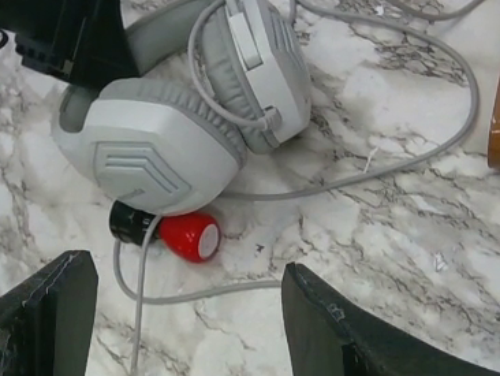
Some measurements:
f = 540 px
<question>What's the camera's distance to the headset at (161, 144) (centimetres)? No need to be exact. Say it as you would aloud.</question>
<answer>thirty centimetres</answer>
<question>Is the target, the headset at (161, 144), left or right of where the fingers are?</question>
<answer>left</answer>
